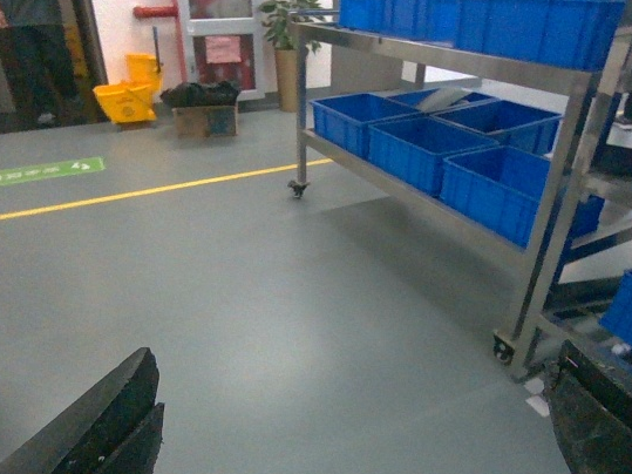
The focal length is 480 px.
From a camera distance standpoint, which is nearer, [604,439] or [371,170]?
[604,439]

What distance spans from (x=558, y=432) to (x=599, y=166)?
1.210m

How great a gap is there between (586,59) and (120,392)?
51.74 inches

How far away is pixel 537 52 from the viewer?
1.224 m

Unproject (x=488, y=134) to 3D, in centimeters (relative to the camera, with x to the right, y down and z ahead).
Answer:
(68.3, -40.8, 190.4)

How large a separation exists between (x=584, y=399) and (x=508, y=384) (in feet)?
4.929

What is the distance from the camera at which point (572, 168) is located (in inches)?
46.55

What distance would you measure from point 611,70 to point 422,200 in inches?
29.94

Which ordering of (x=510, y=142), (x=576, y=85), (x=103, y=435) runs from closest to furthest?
1. (x=103, y=435)
2. (x=576, y=85)
3. (x=510, y=142)

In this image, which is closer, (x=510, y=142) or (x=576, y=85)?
(x=576, y=85)

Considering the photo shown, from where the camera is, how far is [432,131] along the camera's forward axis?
6.794ft

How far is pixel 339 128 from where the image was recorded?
7.120ft

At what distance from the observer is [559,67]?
3.749 ft

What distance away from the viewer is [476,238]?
1.485 metres

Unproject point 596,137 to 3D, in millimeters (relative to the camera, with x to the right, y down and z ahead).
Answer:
(627, -222, 1069)

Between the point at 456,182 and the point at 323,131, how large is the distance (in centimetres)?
91.6

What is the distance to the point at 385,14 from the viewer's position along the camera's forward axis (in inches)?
76.02

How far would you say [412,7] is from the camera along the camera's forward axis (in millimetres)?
1773

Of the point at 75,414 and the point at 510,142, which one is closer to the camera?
the point at 75,414

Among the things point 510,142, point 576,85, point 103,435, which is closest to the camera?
point 103,435

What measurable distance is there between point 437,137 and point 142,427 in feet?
6.847

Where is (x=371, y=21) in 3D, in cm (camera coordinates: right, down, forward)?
(22.9, -90.2, 202.4)

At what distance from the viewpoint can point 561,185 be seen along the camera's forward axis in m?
1.195
